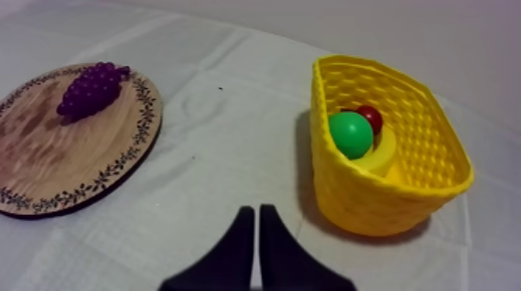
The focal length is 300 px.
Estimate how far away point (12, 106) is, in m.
0.348
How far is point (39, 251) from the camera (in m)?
0.226
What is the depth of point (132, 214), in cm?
28.4
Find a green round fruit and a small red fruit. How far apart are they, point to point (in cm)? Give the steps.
Green round fruit: pixel (350, 134), depth ≈ 35.7 cm
Small red fruit: pixel (370, 116), depth ≈ 40.3 cm
Offset in the image plane ≈ 5.0 cm
Depth offset = 40.3 - 35.7 = 4.6 cm
Distance = √(offset in the image plane² + depth offset²) = √(5.0² + 4.6²) = 6.8 cm
